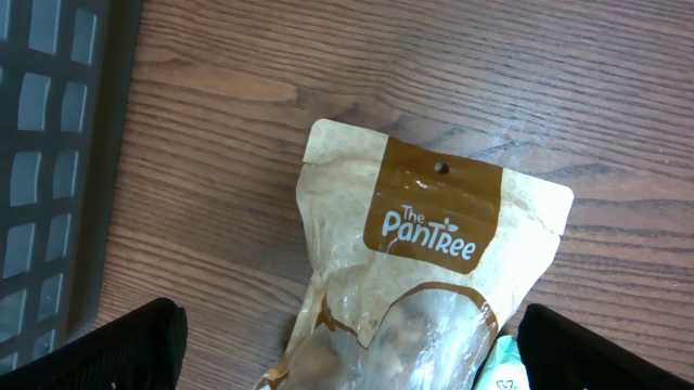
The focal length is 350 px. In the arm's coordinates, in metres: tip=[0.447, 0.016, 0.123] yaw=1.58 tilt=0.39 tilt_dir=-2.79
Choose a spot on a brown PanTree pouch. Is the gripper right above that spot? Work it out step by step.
Brown PanTree pouch: pixel (435, 226)
Spot straight below the gripper: (369, 246)
Offset right in the image ≈ 0.033 m
Offset up in the image ≈ 0.011 m
Image right, in the arm's axes = (cos(yaw), sin(yaw)) = (cos(1.58), sin(1.58)) = (-0.009, 1.000)
Image up, in the arm's axes = (-sin(yaw), cos(yaw)) = (-1.000, -0.009)
Move = offset right · image right + offset up · image up = 0.033 · (-0.009, 1.000) + 0.011 · (-1.000, -0.009) = (-0.011, 0.033) m
New position = tip + move = (0.447, 0.016) + (-0.011, 0.033) = (0.436, 0.049) m
Length of the move = √((-0.011)² + 0.033²) = 0.035 m
Lined up (within 0.02 m)? 0.035 ≥ 0.02, so no
